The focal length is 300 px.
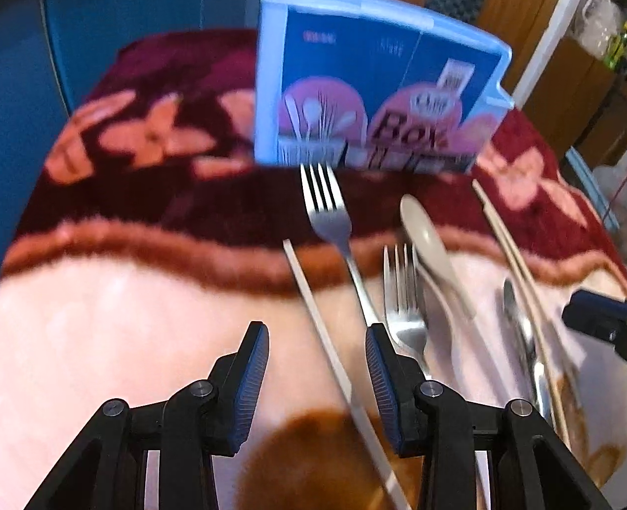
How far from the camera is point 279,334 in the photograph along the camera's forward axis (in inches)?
5.41

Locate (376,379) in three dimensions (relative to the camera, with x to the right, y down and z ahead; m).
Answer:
(0.022, 0.044, 0.100)

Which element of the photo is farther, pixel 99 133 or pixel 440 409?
pixel 99 133

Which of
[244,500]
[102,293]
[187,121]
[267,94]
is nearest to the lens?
[244,500]

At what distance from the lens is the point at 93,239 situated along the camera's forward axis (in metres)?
0.146

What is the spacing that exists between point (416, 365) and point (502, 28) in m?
1.557

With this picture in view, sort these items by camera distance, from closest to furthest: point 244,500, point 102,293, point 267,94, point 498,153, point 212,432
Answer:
point 212,432, point 244,500, point 102,293, point 267,94, point 498,153

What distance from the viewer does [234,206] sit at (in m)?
0.172

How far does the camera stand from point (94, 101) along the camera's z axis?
220 millimetres

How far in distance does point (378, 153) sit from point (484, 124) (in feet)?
0.285

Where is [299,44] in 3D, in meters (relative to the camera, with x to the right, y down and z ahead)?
(-0.007, -0.103, 0.123)

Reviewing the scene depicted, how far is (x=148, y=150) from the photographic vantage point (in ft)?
0.676

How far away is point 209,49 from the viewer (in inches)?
11.76

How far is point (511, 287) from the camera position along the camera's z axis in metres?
0.164

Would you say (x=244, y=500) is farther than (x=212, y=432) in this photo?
Yes

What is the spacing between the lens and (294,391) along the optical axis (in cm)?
12.5

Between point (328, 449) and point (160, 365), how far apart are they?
3.29 inches

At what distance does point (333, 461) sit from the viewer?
0.361ft

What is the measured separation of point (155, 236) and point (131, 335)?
57 millimetres

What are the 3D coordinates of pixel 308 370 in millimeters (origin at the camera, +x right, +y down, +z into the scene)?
(-2, 52, 131)

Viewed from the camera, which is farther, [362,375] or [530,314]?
[530,314]

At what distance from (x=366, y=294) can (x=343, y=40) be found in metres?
0.129
